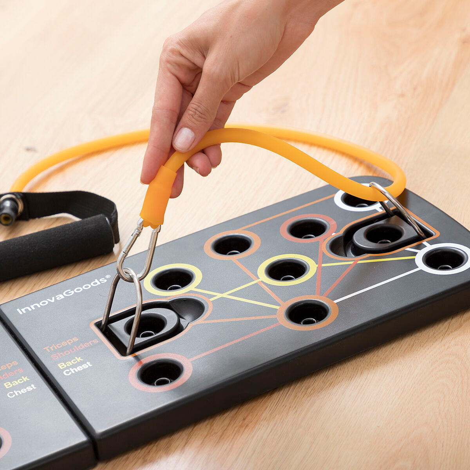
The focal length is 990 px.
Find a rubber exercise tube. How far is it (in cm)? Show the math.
Location: (233, 135)
Opposite edges: (16, 180), (391, 160)
Size in the image = sqrt((391 - 16)^2 + (180 - 160)^2) = 376 px
Real size: about 25.8 cm
Distance = focal length * real size / size in the image = 990 * 25.8 / 376 = 67.9 cm
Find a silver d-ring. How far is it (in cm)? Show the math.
Location: (136, 307)
Opposite edges: (125, 267), (126, 355)
Size in the image = sqrt((126 - 125)^2 + (355 - 267)^2) = 88 px
Real size: about 5.4 cm
Distance = focal length * real size / size in the image = 990 * 5.4 / 88 = 60.8 cm
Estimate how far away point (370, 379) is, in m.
0.61
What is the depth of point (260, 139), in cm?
64.6
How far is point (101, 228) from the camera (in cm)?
72.0
